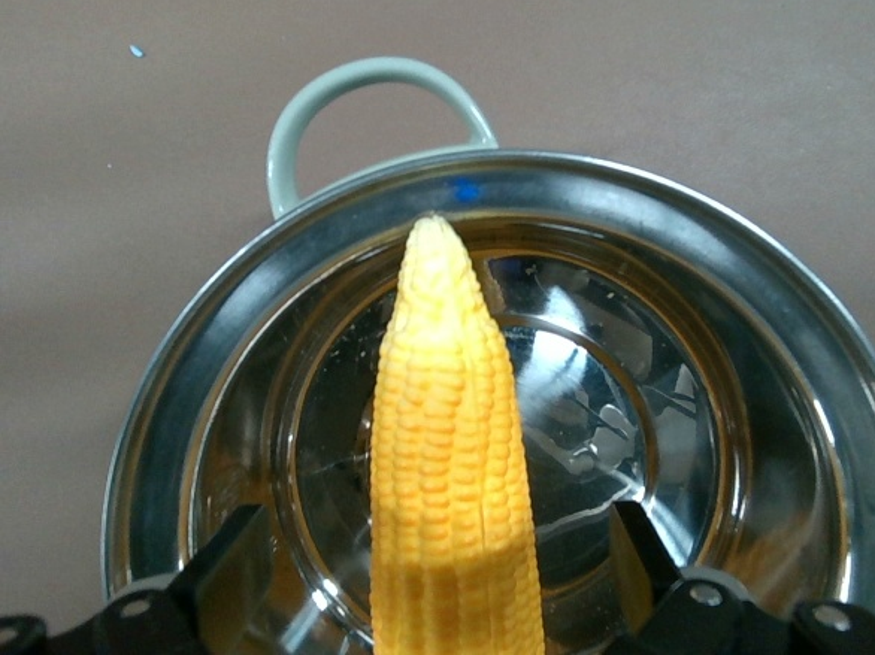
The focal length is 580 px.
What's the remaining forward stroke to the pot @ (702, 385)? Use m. 0.104 m
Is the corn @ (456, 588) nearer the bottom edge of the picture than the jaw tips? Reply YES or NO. YES
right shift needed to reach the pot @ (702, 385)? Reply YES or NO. YES
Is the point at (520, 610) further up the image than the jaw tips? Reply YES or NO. NO
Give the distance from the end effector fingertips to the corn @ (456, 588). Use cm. 2.1 cm
